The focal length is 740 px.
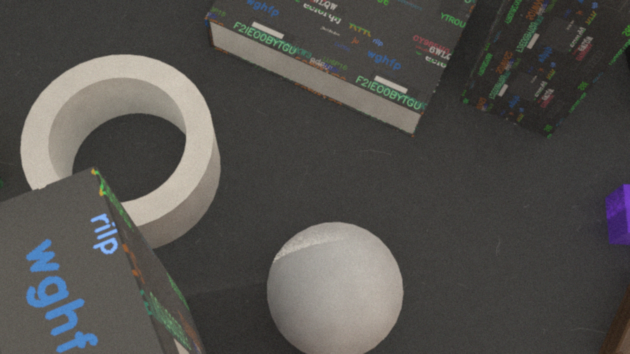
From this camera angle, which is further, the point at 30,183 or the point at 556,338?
the point at 556,338

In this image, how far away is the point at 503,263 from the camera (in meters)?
0.44

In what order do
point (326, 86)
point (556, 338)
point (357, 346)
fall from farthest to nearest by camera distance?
1. point (326, 86)
2. point (556, 338)
3. point (357, 346)

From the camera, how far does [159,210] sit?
1.299 feet

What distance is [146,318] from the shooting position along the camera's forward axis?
0.21m

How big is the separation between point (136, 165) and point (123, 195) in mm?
21

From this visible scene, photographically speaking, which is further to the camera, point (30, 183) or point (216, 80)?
point (216, 80)

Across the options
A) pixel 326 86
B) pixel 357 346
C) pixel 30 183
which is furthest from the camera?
pixel 326 86

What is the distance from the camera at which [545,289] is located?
17.24 inches

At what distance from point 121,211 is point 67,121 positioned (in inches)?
7.80

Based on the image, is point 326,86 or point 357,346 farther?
point 326,86

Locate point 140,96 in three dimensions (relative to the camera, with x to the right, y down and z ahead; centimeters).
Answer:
(-10.5, -4.9, 44.4)

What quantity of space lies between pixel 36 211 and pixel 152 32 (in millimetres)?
287

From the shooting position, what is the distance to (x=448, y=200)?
0.46 meters

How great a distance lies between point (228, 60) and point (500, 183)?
0.19 metres

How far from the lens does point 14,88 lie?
470 millimetres

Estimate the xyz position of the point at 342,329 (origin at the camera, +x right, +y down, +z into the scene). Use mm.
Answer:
(14, 75, 362)

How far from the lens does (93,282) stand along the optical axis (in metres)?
0.22

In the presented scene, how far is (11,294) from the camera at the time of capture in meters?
0.21

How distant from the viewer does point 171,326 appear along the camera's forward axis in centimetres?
26.0

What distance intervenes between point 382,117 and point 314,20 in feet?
0.24

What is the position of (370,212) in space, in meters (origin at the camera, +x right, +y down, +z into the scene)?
(0.034, 0.022, 0.450)

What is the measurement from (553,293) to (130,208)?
0.820 feet
